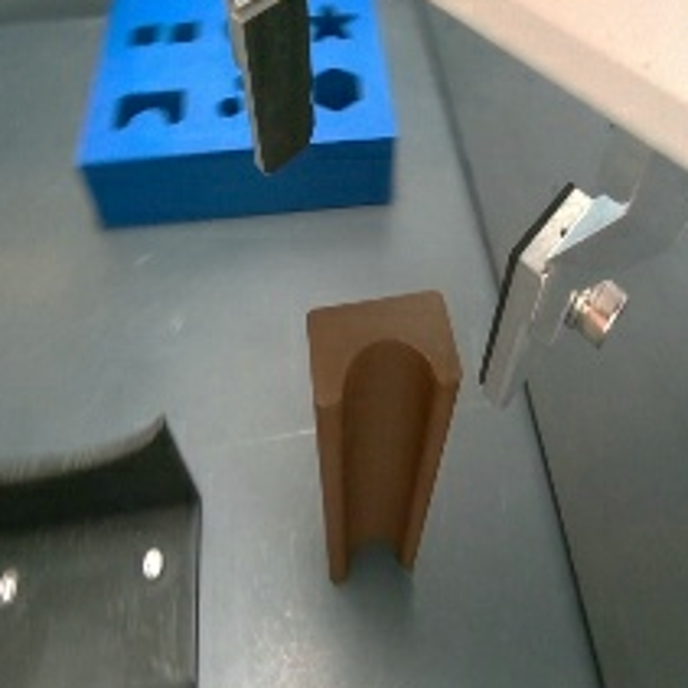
Operator: How far is pixel (650, 546) from where the picture was taken in centimetres? Number only.
Robot: 24.8
Operator: How far is pixel (660, 493) from where the picture was taken in centimetres? Number only.
Robot: 25.0
Operator: How far is pixel (418, 471) from where the picture was taken in centimetres? Number only.
Robot: 20.6
